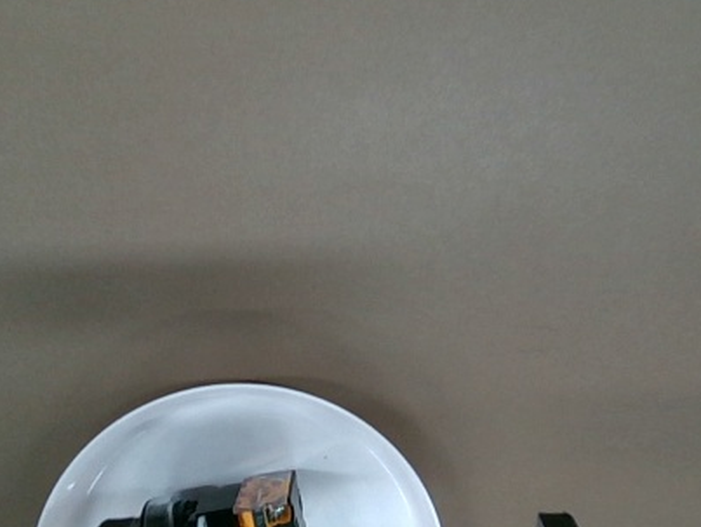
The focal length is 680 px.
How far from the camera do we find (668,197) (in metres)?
0.31

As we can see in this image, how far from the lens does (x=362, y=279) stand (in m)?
0.30

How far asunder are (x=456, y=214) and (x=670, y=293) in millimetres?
109

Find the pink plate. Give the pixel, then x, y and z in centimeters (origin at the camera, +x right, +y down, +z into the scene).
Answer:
(380, 472), at (1.4, 9.6, 30.7)

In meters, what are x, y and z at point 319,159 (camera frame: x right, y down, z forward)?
(-0.014, -0.046, 0.300)

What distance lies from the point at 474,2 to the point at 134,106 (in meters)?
0.15

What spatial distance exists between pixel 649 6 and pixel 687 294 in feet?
0.44

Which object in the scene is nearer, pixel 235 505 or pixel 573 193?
pixel 235 505

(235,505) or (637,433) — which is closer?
(235,505)

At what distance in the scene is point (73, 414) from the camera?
0.31 m

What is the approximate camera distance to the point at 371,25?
0.30 meters

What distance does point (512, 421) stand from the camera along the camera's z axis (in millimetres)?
313

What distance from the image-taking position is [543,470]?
0.32 metres

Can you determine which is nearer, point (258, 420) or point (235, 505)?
point (235, 505)

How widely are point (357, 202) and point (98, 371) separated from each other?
0.14m

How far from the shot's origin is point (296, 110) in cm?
29.8

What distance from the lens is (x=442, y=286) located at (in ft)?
1.01

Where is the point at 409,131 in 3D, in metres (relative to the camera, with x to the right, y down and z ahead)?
(0.026, -0.059, 0.300)
